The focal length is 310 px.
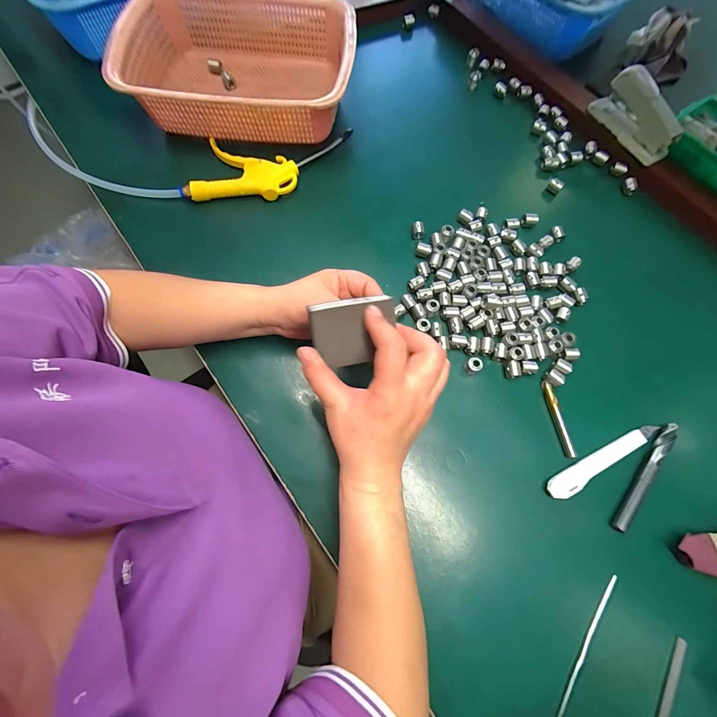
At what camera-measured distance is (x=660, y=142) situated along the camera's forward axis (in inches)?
15.71

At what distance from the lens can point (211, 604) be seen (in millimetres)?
190

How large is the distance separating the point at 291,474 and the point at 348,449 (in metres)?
0.11

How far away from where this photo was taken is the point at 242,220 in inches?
16.83

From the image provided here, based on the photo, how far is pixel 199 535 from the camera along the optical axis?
215 millimetres

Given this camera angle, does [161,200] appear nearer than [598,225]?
Yes

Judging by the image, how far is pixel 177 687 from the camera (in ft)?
0.51

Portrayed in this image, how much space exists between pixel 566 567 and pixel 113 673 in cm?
35.3

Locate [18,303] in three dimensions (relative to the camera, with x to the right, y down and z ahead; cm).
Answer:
(-24.6, -4.0, 22.2)

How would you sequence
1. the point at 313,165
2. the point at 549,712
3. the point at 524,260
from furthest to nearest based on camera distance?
the point at 313,165 → the point at 524,260 → the point at 549,712

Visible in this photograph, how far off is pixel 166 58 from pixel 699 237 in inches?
33.11

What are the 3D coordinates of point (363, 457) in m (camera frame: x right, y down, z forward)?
(0.004, 0.074, 0.231)

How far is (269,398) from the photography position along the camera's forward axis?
0.33 metres

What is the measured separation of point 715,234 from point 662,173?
0.381 ft

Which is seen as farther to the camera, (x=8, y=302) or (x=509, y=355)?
(x=509, y=355)

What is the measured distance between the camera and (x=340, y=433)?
0.23 metres

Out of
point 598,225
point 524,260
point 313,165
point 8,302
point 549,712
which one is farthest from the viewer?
point 598,225

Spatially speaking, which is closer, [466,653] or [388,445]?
[388,445]

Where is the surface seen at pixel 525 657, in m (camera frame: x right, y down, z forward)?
(0.147, 0.264, 0.271)

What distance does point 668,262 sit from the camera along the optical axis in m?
0.48

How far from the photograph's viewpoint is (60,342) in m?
0.23

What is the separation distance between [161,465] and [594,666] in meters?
0.41

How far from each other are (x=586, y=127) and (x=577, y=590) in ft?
1.90
